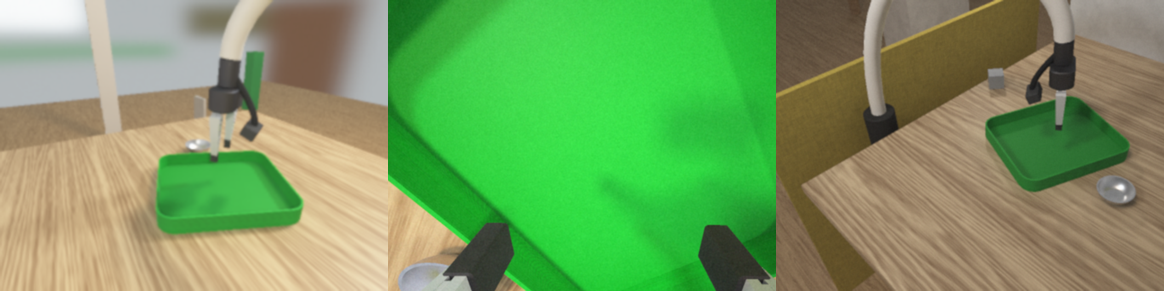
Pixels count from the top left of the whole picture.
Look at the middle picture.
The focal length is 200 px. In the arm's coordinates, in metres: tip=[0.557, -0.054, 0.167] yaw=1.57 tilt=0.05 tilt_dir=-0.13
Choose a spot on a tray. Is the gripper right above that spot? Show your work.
Tray: at (613, 139)
Where the gripper would land: (607, 154)
Gap right in the image ≈ 0.005 m
Gap up in the image ≈ 0.012 m
Image right, in the arm's axes = (cos(yaw), sin(yaw)) = (cos(1.57), sin(1.57)) = (0.001, 1.000)
Image up, in the arm's axes = (-sin(yaw), cos(yaw)) = (-1.000, 0.001)
Move = gap right × image right + gap up × image up = 0.005 × (0.001, 1.000) + 0.012 × (-1.000, 0.001) = (-0.012, 0.005) m
Target = tip + move = (0.557, -0.054) + (-0.012, 0.005) = (0.545, -0.049) m
Distance to move = √((-0.012)² + 0.005²) = 0.013 m
Lined up (within 0.02 m)? 0.013 < 0.02, so yes
